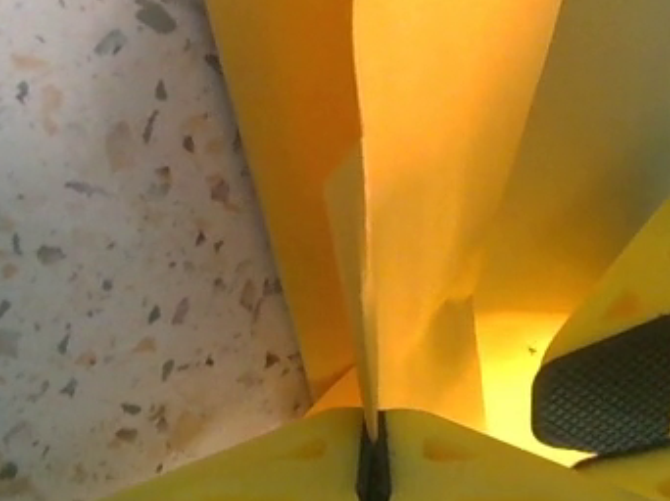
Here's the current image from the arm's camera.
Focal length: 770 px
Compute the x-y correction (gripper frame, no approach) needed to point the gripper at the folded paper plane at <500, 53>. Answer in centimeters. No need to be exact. right: 2; up: 4
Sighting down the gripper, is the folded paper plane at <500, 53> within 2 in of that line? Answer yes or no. yes
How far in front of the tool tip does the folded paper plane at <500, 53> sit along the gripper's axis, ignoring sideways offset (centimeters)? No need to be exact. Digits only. 4
